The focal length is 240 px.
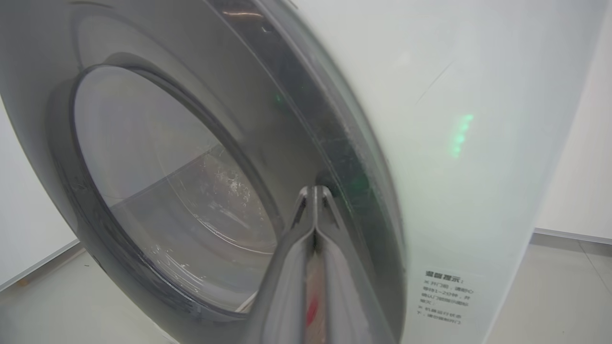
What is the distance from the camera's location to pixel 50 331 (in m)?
0.532

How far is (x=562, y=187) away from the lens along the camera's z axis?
517 mm

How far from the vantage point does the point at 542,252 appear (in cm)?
60.6

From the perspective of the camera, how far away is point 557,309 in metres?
0.528

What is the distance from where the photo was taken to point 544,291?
575 millimetres

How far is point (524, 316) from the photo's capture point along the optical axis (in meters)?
0.524

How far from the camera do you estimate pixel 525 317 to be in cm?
52.0
